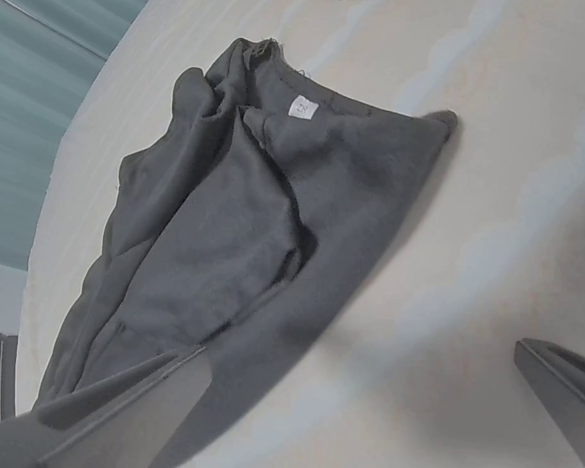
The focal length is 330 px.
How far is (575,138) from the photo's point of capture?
3.15 inches

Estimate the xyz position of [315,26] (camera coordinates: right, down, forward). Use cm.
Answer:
(1.2, -13.8, 19.8)

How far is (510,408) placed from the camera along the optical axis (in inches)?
3.14

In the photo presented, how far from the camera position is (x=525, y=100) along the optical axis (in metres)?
0.094

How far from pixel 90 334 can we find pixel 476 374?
0.320 meters

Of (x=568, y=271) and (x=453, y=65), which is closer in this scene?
(x=568, y=271)

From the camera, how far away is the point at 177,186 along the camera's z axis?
8.16 inches

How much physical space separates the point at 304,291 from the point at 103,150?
1.713 ft

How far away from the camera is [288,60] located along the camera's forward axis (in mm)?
207

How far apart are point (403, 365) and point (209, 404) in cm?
10.5

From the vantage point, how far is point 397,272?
4.58 inches

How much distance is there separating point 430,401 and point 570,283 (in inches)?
2.23

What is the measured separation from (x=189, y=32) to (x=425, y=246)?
44.0 cm

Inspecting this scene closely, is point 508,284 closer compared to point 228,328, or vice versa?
point 508,284

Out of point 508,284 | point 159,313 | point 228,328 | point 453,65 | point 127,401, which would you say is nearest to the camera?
point 127,401

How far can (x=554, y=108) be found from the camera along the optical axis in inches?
3.40

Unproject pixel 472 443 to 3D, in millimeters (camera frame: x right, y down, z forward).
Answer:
(51, 66, 84)

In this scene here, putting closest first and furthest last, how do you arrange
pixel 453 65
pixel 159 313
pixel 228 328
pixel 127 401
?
pixel 127 401 → pixel 453 65 → pixel 228 328 → pixel 159 313

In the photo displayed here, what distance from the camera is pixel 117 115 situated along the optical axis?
0.530m

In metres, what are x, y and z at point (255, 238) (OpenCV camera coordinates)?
(-0.017, 0.002, 0.158)

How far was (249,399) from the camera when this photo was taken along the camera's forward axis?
0.147 metres

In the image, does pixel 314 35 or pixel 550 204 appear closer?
pixel 550 204
